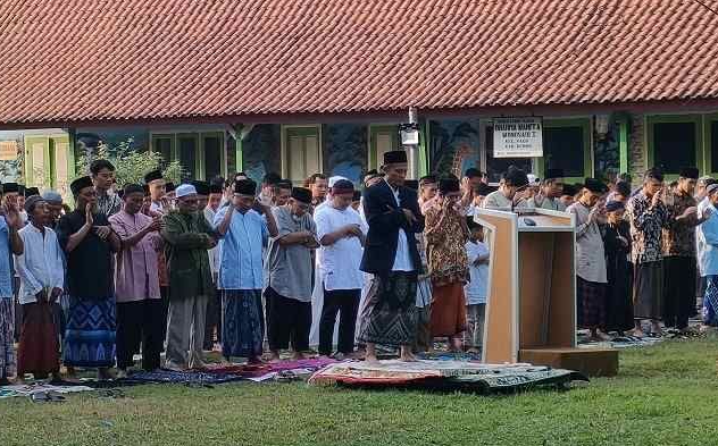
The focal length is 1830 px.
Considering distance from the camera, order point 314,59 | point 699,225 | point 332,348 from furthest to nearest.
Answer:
point 314,59, point 699,225, point 332,348

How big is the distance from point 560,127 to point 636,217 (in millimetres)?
10882

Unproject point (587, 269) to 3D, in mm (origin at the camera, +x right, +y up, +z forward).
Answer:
(2361, -480, 18855)

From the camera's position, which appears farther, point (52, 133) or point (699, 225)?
point (52, 133)

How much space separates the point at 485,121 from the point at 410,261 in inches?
630

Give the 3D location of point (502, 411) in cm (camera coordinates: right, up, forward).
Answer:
(92, -121, 1171)

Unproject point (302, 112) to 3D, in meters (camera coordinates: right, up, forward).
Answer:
(-0.97, 1.90, 31.47)

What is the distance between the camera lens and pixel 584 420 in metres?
11.2

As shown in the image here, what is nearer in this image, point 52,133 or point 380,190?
point 380,190

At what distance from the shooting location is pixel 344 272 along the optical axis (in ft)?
55.6

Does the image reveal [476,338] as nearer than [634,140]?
Yes

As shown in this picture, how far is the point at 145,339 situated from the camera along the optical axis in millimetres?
15342

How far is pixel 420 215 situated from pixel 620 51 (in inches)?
605

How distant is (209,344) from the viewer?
1813 cm

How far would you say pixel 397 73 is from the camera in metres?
31.5

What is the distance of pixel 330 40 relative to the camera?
33.5 m

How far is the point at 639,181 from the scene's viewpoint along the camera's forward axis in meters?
29.0

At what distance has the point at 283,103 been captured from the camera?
31809mm

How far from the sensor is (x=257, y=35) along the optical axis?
34.5 m

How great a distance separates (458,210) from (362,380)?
4.11 metres

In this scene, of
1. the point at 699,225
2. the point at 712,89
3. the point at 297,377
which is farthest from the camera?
the point at 712,89

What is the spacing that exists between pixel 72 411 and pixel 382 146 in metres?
19.9

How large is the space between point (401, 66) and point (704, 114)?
570 cm
